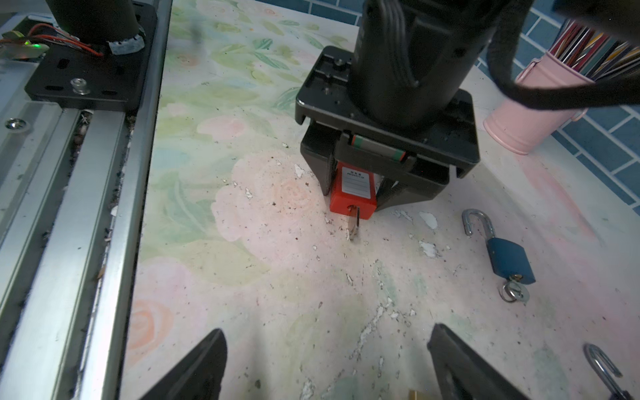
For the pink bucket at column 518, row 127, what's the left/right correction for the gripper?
Right: 31.6 centimeters.
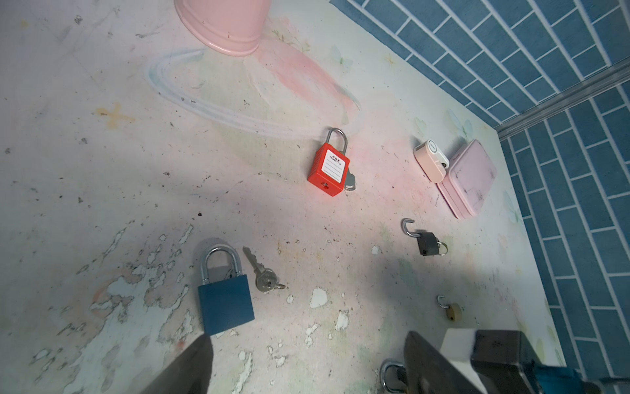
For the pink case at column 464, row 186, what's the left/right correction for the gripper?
Right: 27.9 centimeters.
